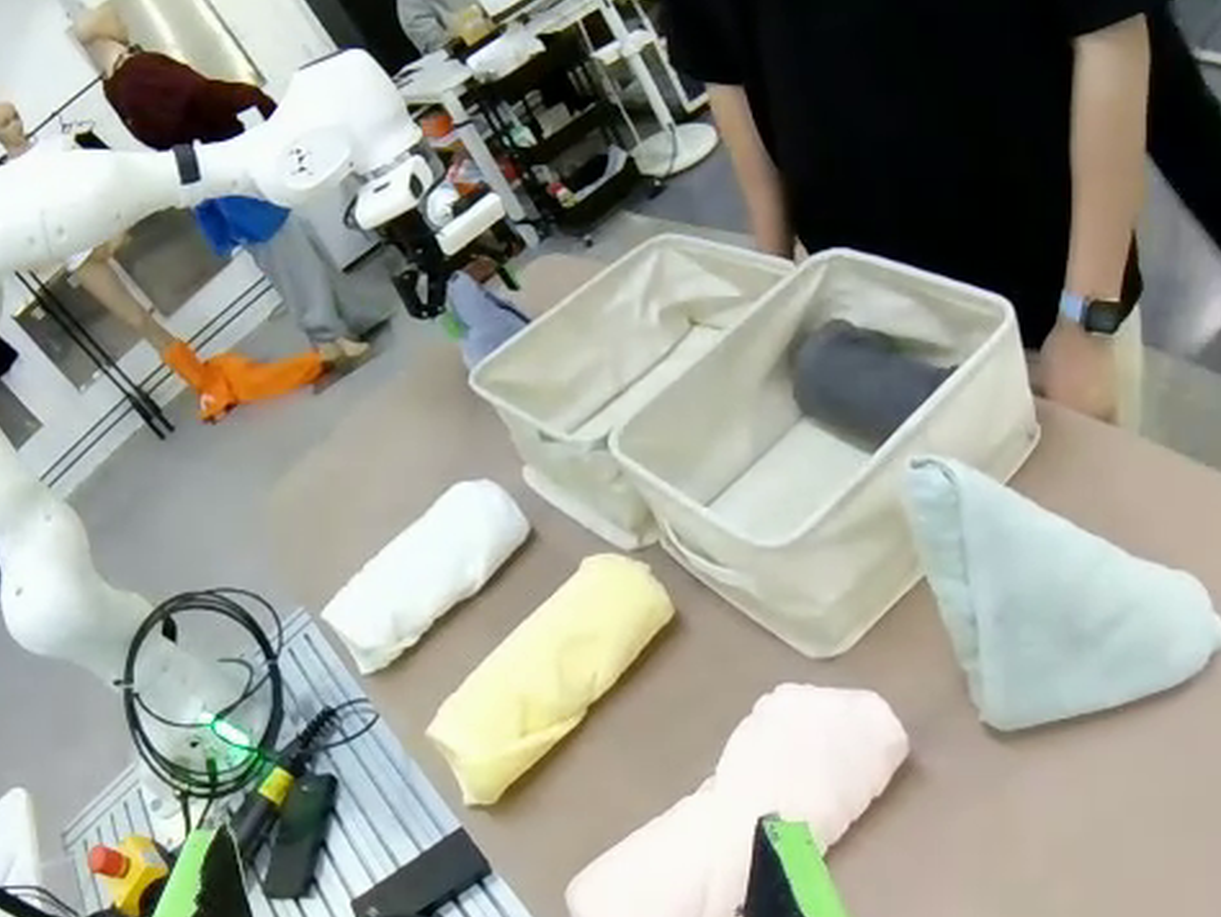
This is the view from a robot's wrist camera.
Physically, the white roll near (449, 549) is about 209 millimetres in length.
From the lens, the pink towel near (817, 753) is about 547 millimetres away.
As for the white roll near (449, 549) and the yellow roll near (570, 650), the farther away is the white roll.
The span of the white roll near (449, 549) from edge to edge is 88 millimetres.
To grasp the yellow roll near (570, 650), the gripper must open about 83 millimetres.
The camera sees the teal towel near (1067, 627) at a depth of 483 millimetres.
